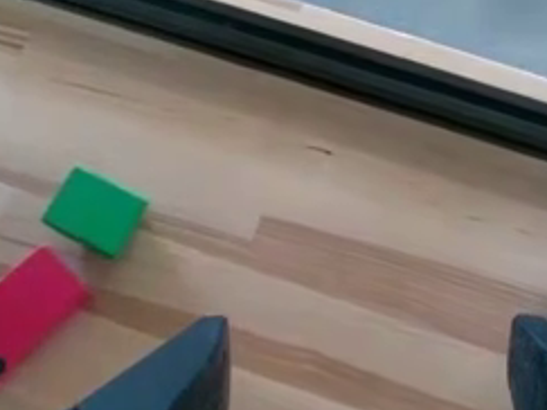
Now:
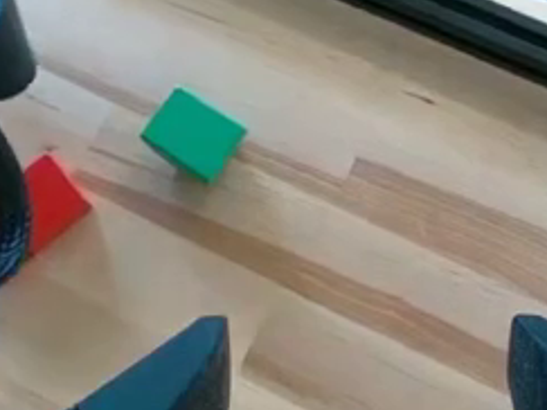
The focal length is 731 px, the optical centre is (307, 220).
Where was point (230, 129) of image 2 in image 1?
[132, 203]
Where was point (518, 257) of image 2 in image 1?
[430, 297]
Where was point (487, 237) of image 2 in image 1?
[397, 281]
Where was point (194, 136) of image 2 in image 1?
[96, 213]
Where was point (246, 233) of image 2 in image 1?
[158, 303]
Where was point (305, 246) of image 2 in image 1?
[218, 310]
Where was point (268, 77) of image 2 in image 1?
[167, 145]
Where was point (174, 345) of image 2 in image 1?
on the gripper
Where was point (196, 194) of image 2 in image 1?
[103, 271]
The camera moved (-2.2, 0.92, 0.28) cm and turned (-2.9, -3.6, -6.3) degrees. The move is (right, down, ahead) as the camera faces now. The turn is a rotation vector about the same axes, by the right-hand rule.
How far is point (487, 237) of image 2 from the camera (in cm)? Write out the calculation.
In image 1: (397, 281)
Lens distortion: small
With the camera's turn undone = (397, 281) rotated by (2.9, 3.6, 6.3) degrees = (438, 256)
Shift in x = 438 − 487 = -49 px
Pixels from centre = 438 − 307 = 131 px
Depth = (focal length × move right − pixels from centre × move ahead) ÷ shift = (731 × (-2.2) − 131 × 0.28) ÷ (-49) = (-1608.2 − 36.68) ÷ (-49) = -1644.88 ÷ (-49) = 33.6 cm
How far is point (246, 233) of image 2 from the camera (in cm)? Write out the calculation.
In image 1: (158, 303)
Lens distortion: small
With the camera's turn undone = (158, 303) rotated by (2.9, 3.6, 6.3) degrees = (200, 251)
Shift in x = 200 − 246 = -46 px
Pixels from centre = 200 − 307 = -107 px
Depth = (focal length × move right − pixels from centre × move ahead) ÷ shift = (731 × (-2.2) − (-107) × 0.28) ÷ (-46) = (-1608.2 − (-29.96)) ÷ (-46) = -1578.24 ÷ (-46) = 34.3 cm
